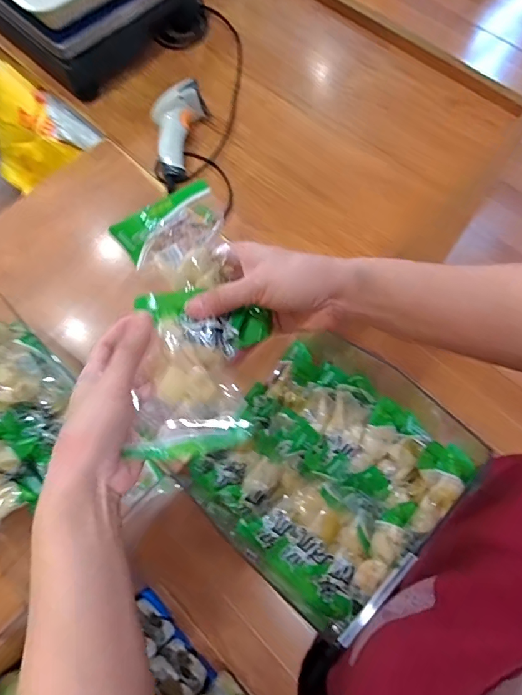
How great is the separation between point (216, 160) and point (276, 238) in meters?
0.18

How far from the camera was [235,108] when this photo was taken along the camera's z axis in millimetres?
760

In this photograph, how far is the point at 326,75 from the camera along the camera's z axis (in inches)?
29.88

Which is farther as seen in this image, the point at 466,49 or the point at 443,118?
the point at 466,49

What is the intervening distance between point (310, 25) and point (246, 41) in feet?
0.39

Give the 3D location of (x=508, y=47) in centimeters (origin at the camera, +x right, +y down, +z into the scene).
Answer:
(101.6, -123.1, 185.4)

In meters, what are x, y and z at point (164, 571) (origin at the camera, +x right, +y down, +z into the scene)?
(-0.251, 0.584, 1.178)

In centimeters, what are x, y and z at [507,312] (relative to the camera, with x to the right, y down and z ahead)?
(16.3, -2.3, 29.9)

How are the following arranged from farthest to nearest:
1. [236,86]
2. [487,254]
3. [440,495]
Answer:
[487,254]
[236,86]
[440,495]

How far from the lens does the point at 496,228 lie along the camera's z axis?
1487mm

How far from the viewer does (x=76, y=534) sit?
0.26 meters

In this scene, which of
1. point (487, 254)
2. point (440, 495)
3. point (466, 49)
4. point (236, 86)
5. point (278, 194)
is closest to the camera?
point (440, 495)

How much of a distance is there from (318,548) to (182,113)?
0.64 meters

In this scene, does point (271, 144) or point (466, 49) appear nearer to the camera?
point (271, 144)

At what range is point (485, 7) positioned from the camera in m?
1.95

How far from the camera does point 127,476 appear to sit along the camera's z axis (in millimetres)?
303

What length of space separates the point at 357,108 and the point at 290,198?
208 mm

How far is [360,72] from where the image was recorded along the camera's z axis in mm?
770

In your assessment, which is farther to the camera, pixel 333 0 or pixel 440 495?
pixel 333 0

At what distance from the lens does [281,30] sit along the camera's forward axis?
81.6 centimetres

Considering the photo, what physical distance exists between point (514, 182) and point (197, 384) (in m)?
1.66

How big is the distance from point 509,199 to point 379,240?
1.15 metres

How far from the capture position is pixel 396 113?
28.72 inches
